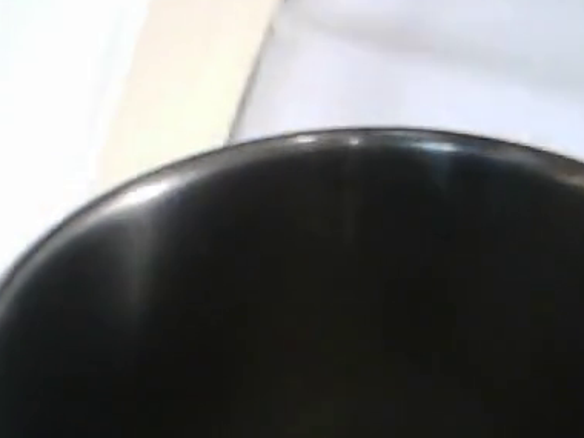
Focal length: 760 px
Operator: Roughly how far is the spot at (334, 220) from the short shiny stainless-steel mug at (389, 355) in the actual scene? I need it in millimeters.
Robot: 28
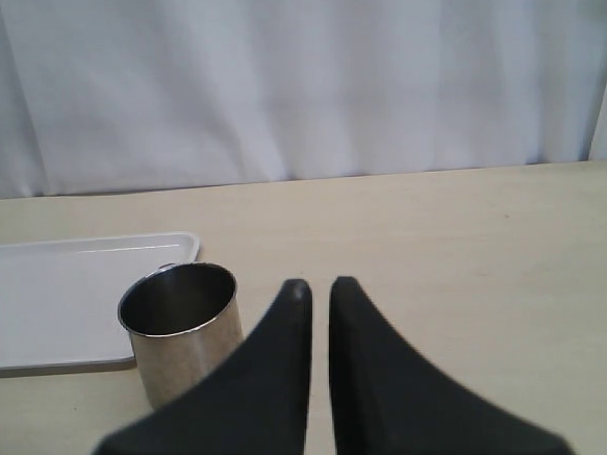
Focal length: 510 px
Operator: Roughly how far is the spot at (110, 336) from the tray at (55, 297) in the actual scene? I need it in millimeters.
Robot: 104
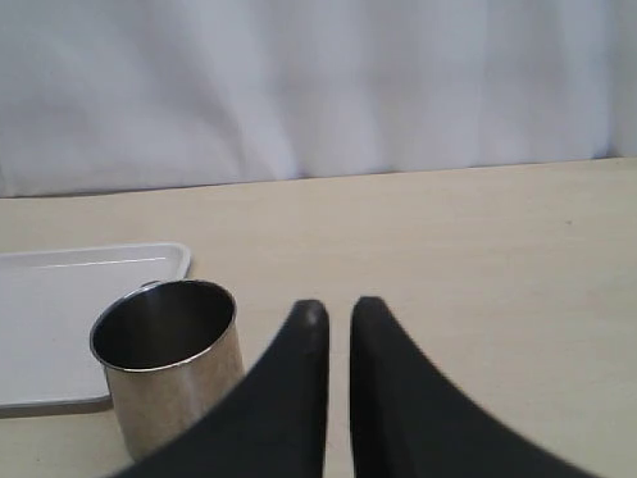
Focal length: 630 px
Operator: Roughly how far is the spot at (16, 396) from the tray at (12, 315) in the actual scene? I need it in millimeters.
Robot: 107
